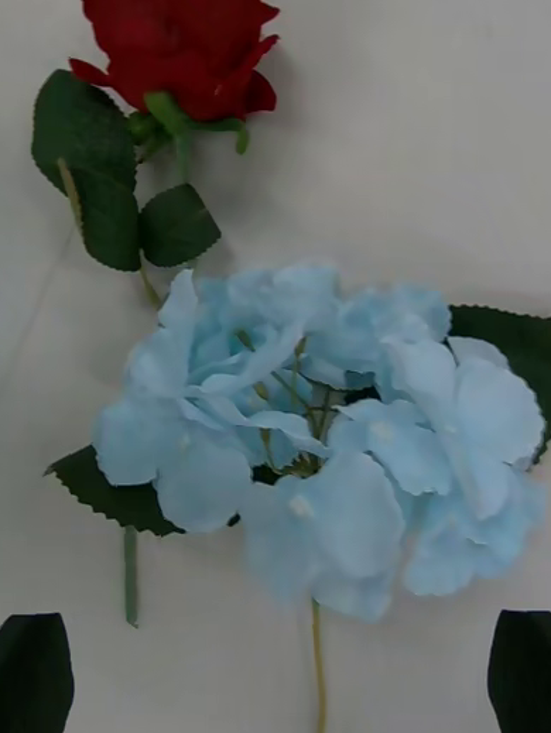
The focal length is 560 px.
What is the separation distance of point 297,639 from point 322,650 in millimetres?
13

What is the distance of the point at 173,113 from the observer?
21.0cm

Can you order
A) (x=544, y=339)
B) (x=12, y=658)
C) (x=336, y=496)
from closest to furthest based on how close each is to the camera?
(x=12, y=658)
(x=336, y=496)
(x=544, y=339)

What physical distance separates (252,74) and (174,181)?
71 mm

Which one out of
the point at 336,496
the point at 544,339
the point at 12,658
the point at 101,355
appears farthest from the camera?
the point at 101,355

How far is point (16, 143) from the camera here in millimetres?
282

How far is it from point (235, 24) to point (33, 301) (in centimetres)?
16.8

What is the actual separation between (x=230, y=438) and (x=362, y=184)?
13.7 cm

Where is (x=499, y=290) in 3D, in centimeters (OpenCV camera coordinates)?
(9.9, -3.4, 24.5)

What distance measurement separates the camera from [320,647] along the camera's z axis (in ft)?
0.89

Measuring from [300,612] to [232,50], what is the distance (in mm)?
250

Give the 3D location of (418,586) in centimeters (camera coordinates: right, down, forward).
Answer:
(4.8, 7.3, 18.7)

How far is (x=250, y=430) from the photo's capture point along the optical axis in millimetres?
187

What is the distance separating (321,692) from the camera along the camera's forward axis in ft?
0.90

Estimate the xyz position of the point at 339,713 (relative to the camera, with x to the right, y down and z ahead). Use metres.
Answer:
(0.031, 0.170, 0.273)

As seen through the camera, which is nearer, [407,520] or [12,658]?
[12,658]

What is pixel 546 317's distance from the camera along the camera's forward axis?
242 millimetres

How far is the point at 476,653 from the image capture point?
0.849 ft

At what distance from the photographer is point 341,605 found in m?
0.18

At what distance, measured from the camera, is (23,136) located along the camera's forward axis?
281mm

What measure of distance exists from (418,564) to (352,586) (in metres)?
0.02

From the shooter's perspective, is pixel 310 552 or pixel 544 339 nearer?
pixel 310 552

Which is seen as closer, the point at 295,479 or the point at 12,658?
the point at 12,658
